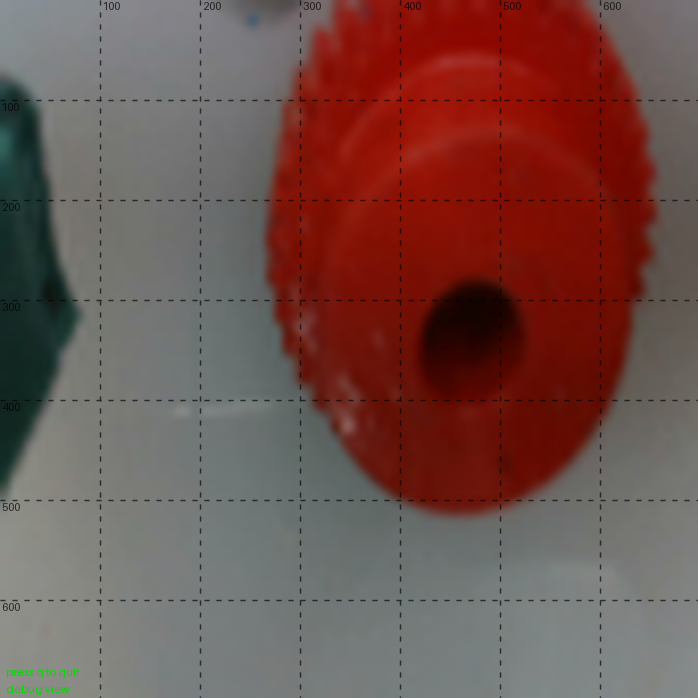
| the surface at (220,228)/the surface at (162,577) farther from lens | the surface at (162,577) |
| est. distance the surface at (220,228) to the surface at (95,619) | 316 mm |
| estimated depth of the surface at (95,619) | 437 mm |
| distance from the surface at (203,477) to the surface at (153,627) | 146 mm |
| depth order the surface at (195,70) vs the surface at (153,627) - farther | the surface at (153,627) |
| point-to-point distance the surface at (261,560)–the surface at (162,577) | 79 mm |
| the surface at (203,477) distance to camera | 383 mm |
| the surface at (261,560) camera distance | 397 mm |
